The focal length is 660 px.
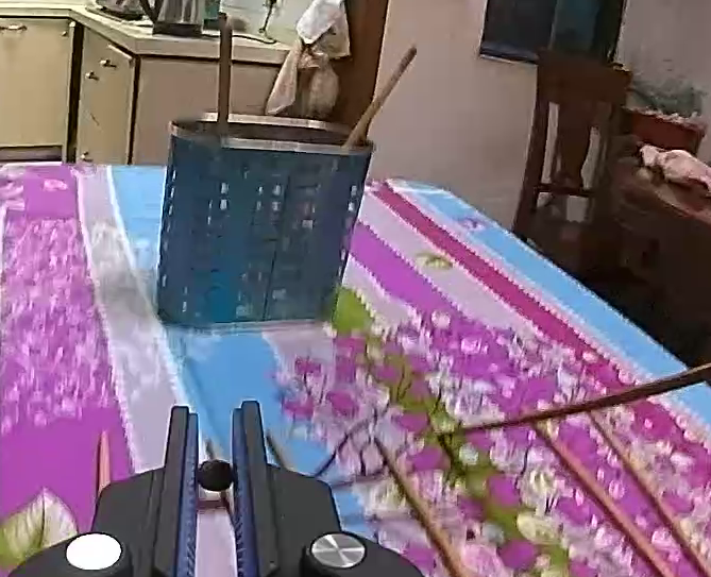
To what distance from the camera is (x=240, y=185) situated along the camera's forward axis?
434 millimetres

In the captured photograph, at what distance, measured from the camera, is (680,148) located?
2.141 meters

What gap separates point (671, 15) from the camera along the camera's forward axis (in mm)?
2223

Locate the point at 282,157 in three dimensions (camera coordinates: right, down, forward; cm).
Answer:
(-4.9, -8.9, 43.8)

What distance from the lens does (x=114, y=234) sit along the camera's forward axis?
1.931 feet

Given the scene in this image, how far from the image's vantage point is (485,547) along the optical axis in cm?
33.9

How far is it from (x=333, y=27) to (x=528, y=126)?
80.8 centimetres

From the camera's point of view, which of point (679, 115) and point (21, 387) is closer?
point (21, 387)

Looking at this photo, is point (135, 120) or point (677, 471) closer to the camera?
point (677, 471)

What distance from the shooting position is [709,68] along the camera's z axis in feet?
7.020

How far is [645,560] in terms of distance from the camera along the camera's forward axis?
0.348 meters

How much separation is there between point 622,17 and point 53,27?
8.388 feet

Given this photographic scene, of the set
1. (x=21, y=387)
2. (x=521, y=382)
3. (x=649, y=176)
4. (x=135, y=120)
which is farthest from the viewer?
(x=135, y=120)

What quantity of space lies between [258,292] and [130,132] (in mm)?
1466

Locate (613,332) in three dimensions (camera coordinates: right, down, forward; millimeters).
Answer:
(266, 46, 632)

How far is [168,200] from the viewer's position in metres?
0.445

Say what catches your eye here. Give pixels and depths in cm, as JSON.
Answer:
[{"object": "holder", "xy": [260, 227], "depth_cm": 45.7}]

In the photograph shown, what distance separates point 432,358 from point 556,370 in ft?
0.380
